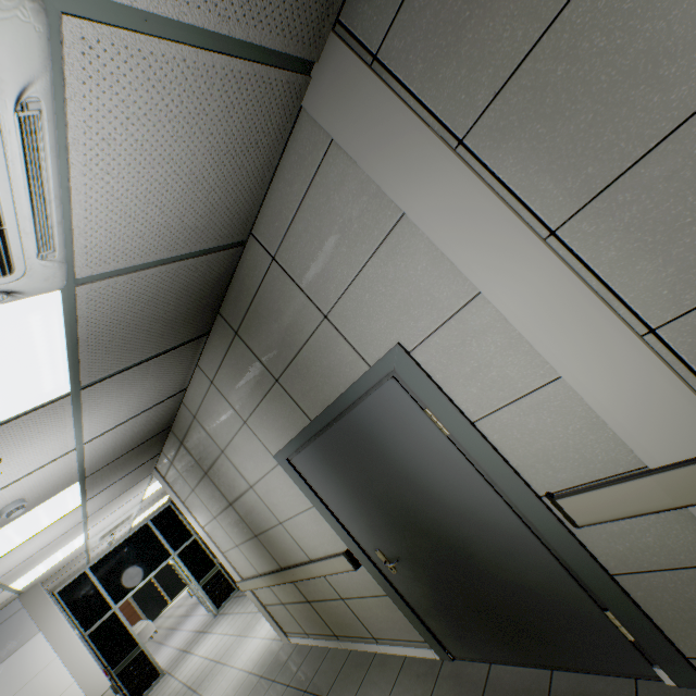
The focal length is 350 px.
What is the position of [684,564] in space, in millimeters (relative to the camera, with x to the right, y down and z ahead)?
(1446, 932, 1495)

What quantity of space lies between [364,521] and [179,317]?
2046 mm

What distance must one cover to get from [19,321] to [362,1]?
1.87 metres

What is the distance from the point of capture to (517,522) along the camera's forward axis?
1.89 metres

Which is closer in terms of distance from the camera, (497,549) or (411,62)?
(411,62)

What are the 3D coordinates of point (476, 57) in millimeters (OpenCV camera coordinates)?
(443, -1000, 1196)

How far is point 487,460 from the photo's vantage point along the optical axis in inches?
71.7

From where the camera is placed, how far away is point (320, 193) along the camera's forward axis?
1.77 meters

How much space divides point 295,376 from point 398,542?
4.75 feet

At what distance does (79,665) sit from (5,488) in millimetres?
5757

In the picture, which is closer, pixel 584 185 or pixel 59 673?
pixel 584 185

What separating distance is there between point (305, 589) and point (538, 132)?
15.4ft

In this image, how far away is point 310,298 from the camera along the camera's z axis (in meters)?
2.10

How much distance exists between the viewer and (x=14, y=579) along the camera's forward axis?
15.6ft

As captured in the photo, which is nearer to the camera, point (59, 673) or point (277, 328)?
point (277, 328)

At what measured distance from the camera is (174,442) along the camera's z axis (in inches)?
177

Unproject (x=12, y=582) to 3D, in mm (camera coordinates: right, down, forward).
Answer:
(-4640, 3241, 4812)

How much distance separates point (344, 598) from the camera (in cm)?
354

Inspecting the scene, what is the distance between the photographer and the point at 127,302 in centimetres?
184

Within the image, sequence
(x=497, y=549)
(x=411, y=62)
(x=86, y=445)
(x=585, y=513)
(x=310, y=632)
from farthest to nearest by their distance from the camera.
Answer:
(x=310, y=632) → (x=86, y=445) → (x=497, y=549) → (x=585, y=513) → (x=411, y=62)

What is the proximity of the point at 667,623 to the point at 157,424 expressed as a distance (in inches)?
166

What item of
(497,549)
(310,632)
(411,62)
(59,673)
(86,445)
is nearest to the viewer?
(411,62)

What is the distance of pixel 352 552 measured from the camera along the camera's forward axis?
3.01 m
